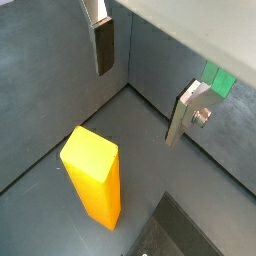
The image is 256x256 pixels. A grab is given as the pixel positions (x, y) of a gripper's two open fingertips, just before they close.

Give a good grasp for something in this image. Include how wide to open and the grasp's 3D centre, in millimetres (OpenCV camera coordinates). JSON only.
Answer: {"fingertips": [[60, 196], [124, 148]], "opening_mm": 80, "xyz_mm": [-34, 35, 175]}

